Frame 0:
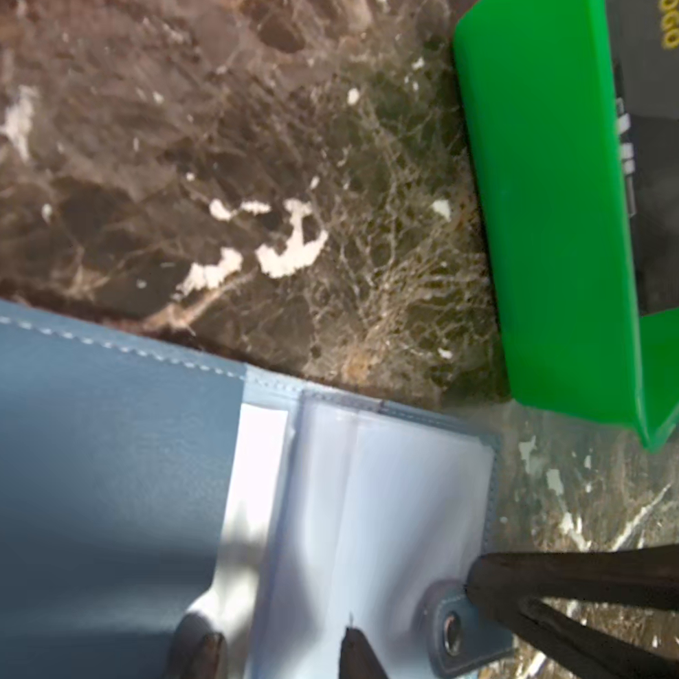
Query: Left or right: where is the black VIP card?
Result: right
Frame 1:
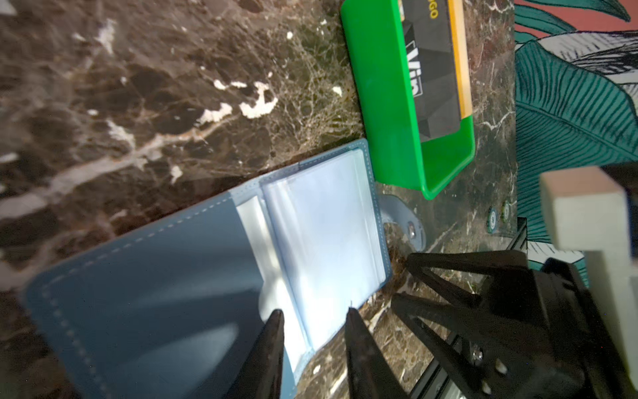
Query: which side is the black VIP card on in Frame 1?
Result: right
